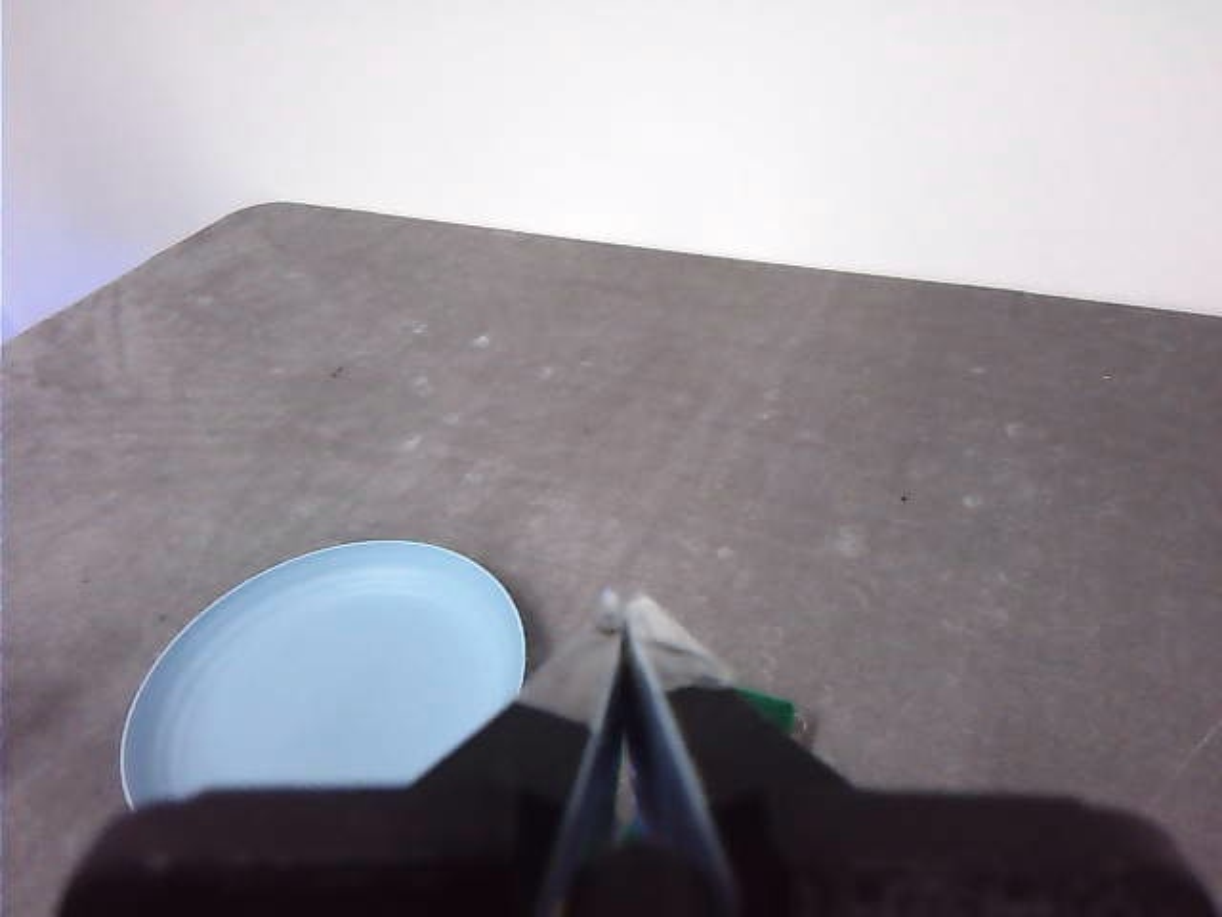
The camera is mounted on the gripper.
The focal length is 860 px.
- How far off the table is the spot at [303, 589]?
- About 0.017 metres.
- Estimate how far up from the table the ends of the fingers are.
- About 0.277 metres.
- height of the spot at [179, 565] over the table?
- About 0.000 metres.
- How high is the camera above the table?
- About 0.381 metres.
